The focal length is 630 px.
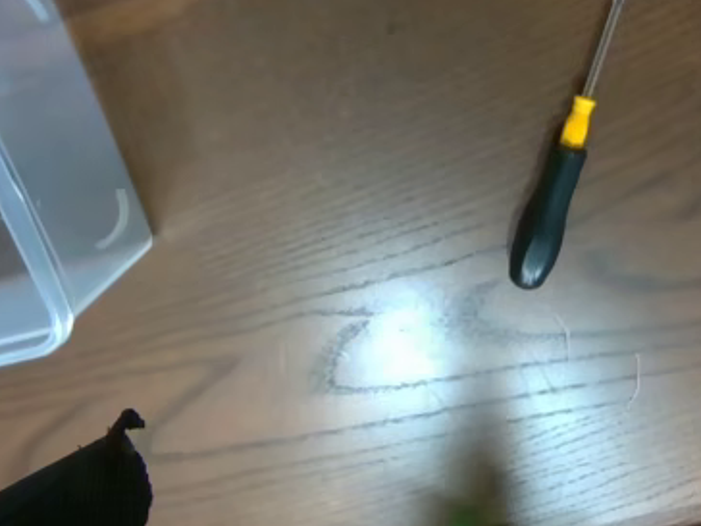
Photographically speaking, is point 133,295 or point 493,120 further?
point 133,295

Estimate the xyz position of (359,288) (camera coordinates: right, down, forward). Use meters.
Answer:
(0.006, 0.014, 0.350)

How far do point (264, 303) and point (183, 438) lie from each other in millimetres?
117

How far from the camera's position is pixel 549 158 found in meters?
0.291

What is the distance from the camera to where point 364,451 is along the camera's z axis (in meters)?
0.392

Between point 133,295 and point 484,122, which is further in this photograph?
point 133,295

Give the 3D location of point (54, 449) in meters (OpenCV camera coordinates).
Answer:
(-0.192, 0.123, 0.443)

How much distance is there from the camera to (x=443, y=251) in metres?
0.331

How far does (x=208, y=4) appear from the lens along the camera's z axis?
310 mm

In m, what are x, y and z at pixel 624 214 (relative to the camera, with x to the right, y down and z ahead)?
(0.139, -0.024, 0.301)

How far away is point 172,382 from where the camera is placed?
40.2cm

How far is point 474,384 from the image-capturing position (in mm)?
357

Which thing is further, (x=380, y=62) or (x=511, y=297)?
(x=511, y=297)

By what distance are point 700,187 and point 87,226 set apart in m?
0.292

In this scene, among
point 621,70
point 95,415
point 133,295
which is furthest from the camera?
point 95,415

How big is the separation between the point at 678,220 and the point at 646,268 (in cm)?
3.0

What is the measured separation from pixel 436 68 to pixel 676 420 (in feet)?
0.785

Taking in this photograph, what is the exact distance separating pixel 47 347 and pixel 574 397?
0.265 metres

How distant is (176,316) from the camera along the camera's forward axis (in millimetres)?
383

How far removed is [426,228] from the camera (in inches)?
12.91

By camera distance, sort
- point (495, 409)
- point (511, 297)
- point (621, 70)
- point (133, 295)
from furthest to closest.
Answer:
1. point (133, 295)
2. point (495, 409)
3. point (511, 297)
4. point (621, 70)

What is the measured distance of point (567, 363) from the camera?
339 mm

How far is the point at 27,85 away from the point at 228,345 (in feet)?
0.558
